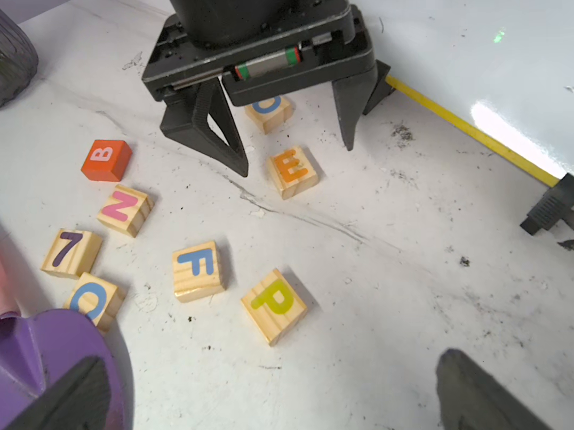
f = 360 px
Question: After rotating the image 180 degrees, would the cube at pixel (x=196, y=262) be shown lower than the purple trowel?
Answer: Yes

Question: Suppose someone rolled the block at pixel (x=274, y=305) directly at the purple trowel. Would it head toward the left or right of the photo?
Answer: Left

Question: Suppose a sheet of paper hides the photo's right half. Would most of the cube at pixel (x=196, y=262) be hidden?
Answer: No

Question: In an unaltered print of this photo, which half, left or right, should you tell a friend to check for the cube at pixel (x=196, y=262)?
Answer: Left

Question: To close the sideways distance to the purple trowel, should the arm shift right or left as seen by the wrist camera?
Answer: Left

